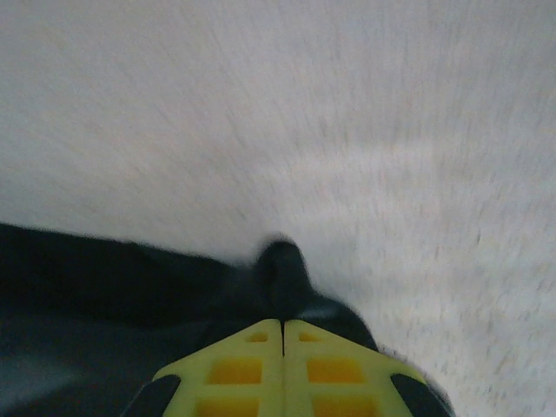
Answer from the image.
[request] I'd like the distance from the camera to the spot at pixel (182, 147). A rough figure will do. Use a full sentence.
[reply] From where the picture was taken, the spot at pixel (182, 147) is about 0.31 m away.
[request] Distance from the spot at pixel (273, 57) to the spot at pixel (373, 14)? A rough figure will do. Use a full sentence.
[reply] The vector from the spot at pixel (373, 14) to the spot at pixel (273, 57) has a length of 0.09 m.
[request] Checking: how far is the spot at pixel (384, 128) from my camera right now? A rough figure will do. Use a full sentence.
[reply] The spot at pixel (384, 128) is at a depth of 0.28 m.
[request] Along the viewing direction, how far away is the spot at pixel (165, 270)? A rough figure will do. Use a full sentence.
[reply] The spot at pixel (165, 270) is at a depth of 0.29 m.
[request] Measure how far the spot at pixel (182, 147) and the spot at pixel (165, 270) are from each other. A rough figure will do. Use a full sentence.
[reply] From the spot at pixel (182, 147) to the spot at pixel (165, 270) it is 0.11 m.
